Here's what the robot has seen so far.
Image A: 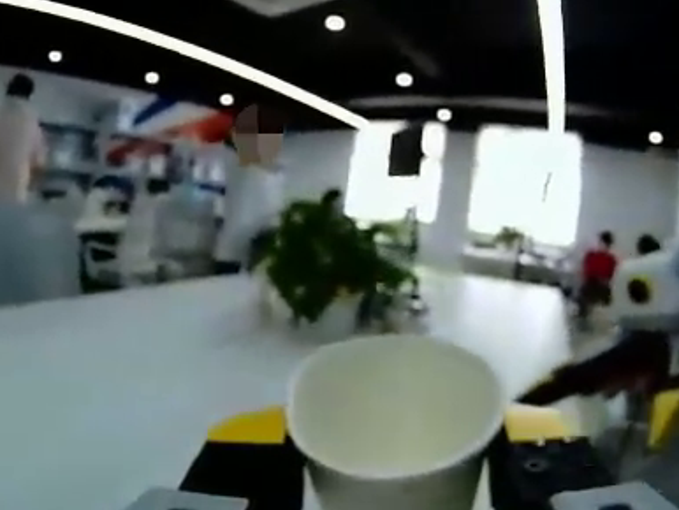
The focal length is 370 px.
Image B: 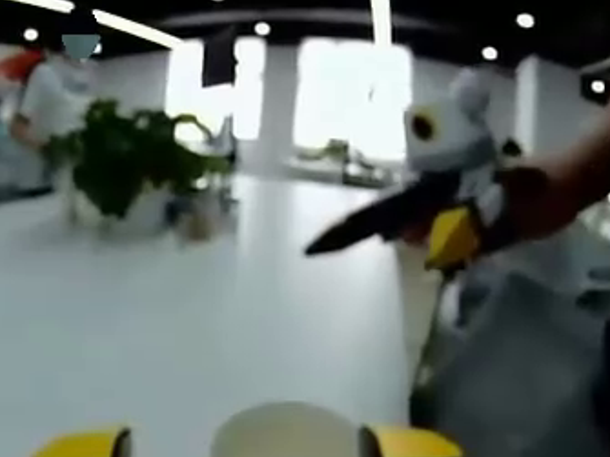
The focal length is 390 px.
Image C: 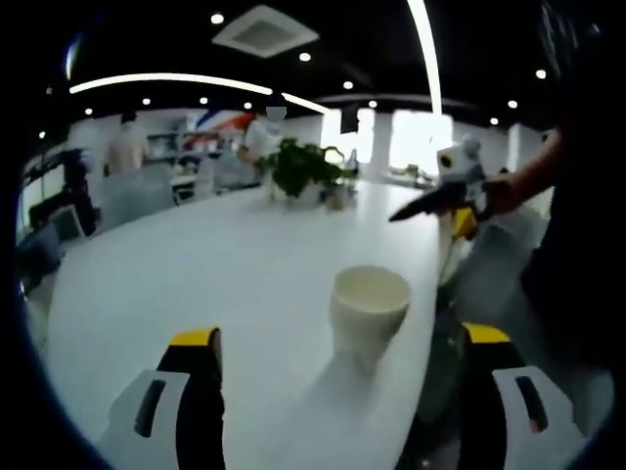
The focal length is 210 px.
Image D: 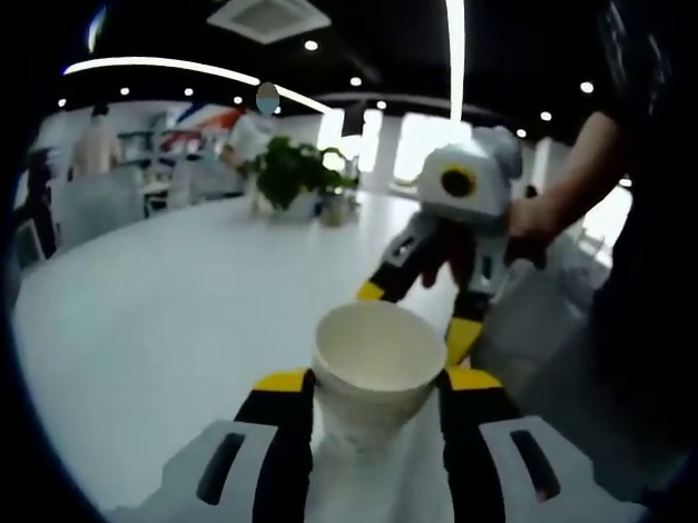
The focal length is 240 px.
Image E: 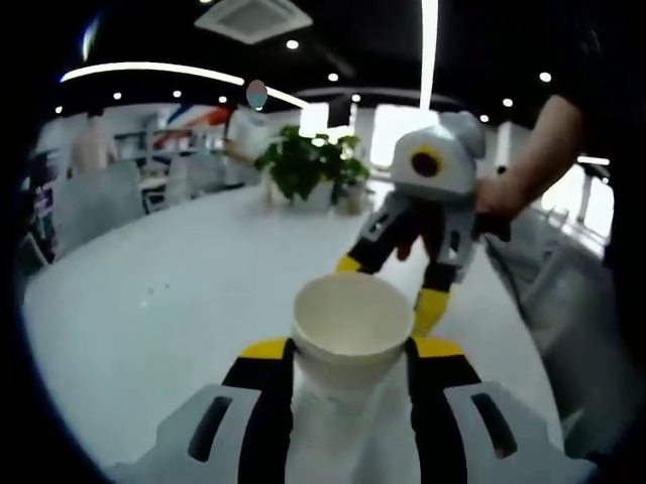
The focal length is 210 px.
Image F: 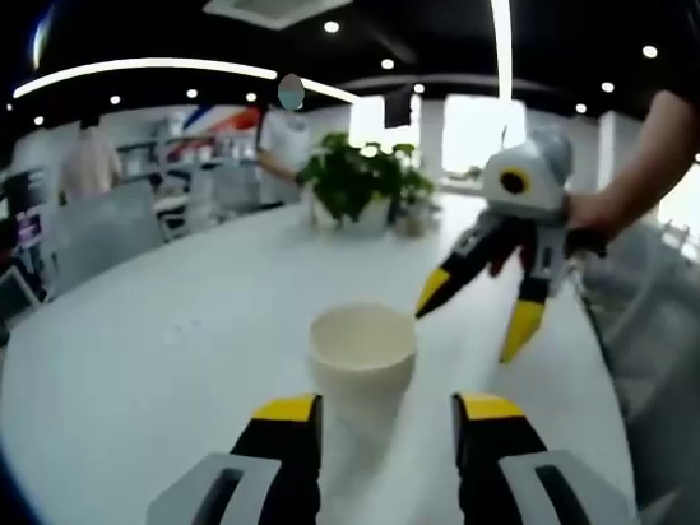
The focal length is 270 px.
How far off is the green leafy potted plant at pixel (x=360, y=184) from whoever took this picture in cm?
69 cm
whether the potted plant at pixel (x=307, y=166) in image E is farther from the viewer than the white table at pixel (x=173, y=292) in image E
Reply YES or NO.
YES
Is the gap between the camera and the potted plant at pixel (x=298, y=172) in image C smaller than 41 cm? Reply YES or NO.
NO
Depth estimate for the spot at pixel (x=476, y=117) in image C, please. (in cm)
361 cm
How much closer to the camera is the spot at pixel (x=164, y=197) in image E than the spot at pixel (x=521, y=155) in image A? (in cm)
321 cm
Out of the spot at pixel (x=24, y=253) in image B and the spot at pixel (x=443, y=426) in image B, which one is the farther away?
the spot at pixel (x=24, y=253) in image B
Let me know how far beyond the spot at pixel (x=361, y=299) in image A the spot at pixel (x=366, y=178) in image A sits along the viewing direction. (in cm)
501 cm
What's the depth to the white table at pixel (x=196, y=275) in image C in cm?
36 cm
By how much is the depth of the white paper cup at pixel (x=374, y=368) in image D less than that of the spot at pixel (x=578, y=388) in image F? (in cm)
11 cm
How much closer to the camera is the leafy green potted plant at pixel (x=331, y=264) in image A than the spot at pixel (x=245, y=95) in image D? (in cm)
350 cm
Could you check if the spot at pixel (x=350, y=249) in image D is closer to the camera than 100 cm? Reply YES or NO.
YES
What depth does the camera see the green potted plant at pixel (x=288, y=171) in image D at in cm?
69 cm
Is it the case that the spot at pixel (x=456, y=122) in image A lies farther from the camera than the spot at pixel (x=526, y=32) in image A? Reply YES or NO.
YES
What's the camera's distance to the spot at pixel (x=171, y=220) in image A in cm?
241 cm
